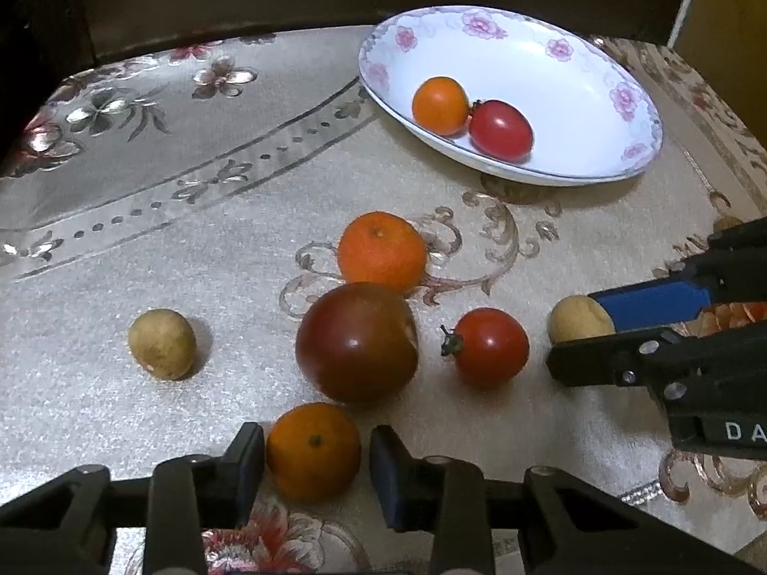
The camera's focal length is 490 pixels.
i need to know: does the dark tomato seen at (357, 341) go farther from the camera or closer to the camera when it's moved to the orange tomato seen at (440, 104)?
Farther
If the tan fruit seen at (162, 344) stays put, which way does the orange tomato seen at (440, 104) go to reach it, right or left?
Left
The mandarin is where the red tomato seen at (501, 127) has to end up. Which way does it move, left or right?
Left
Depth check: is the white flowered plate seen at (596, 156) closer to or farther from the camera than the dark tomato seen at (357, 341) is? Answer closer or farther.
Farther
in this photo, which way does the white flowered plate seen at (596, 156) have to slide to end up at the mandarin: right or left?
Left
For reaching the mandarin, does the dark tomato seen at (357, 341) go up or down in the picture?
Up
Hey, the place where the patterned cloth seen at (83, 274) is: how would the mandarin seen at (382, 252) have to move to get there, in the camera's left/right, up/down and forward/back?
Left: 5.2 inches, then down: 0.2 inches, then forward: 1.0 inches
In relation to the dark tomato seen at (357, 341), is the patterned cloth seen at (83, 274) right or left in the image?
Left
